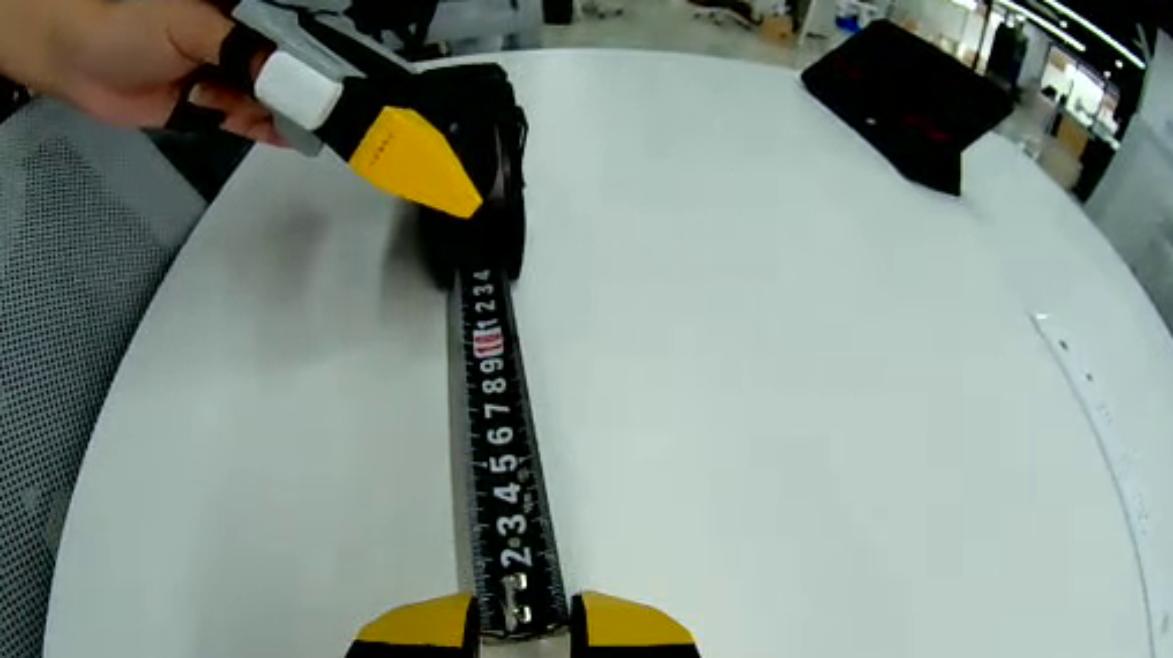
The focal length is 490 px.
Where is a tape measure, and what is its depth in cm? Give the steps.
Location: (502, 481)
Edges: (459, 461), (536, 447)
Apparent size = √((536 − 459)² + (461 − 447)²) = 78 px
True size ≈ 2.3 cm
Distance = focal length × true size ÷ apparent size = 490 × 2.3 ÷ 78 = 14.4 cm
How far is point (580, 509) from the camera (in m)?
0.15
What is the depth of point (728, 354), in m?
0.19
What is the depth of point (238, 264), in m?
0.24
